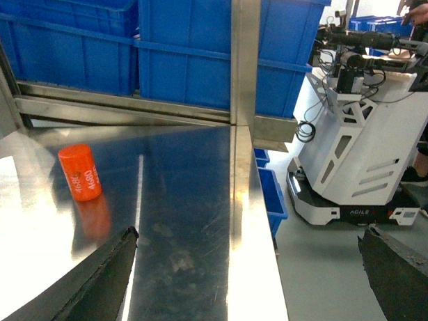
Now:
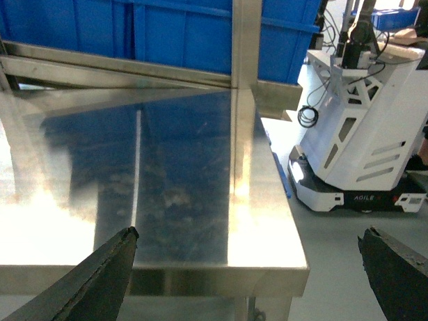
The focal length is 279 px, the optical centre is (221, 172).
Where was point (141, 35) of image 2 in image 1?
[146, 75]
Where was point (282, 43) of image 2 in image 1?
[277, 82]
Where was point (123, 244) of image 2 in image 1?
on the gripper
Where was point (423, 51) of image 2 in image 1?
[415, 74]
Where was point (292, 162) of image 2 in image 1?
[290, 175]
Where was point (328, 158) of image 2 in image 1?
[325, 173]
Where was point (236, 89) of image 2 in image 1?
[234, 126]
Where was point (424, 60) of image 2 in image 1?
[416, 82]
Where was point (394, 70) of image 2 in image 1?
[387, 92]
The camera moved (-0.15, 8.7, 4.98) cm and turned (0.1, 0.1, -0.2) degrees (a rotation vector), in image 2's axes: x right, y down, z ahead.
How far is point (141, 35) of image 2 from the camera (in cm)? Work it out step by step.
Same point in image 1: (146, 75)
Lens distortion: small
Corrected for the turn = (146, 75) rotated by (-0.1, -0.1, 0.2) degrees = (146, 75)
Parallax in y = 75 - 35 = 40 px
Pixels from centre = 75 - 172 = -97 px
Depth = (focal length × move down - pixels from centre × move ahead) / parallax = (279 × 8.7 - (-97) × 4.98) / 40 = (2427.3 - (-483.06)) / 40 = 2910.36 / 40 = 72.8 cm
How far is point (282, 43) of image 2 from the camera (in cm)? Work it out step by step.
Same point in image 1: (277, 82)
Lens distortion: small
Corrected for the turn = (277, 82) rotated by (-0.1, -0.1, 0.2) degrees = (277, 83)
Parallax in y = 83 - 43 = 40 px
Pixels from centre = 83 - 172 = -89 px
Depth = (focal length × move down - pixels from centre × move ahead) / parallax = (279 × 8.7 - (-89) × 4.98) / 40 = (2427.3 - (-443.22)) / 40 = 2870.52 / 40 = 71.8 cm
